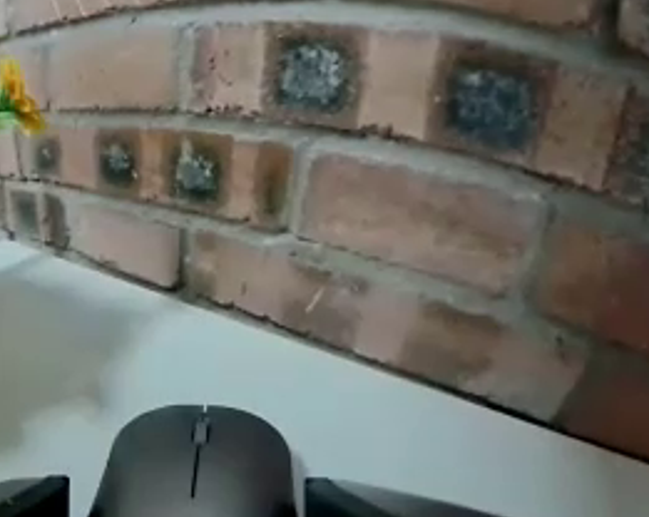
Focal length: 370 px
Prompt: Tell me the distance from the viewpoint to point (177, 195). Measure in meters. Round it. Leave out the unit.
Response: 0.22

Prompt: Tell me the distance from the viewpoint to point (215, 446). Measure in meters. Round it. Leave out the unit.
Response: 0.09

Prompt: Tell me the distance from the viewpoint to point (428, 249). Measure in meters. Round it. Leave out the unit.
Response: 0.19

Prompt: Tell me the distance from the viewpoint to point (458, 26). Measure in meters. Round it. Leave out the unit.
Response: 0.16

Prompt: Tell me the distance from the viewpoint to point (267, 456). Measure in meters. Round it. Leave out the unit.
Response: 0.10

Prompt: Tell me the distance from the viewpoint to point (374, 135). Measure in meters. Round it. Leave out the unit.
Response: 0.18

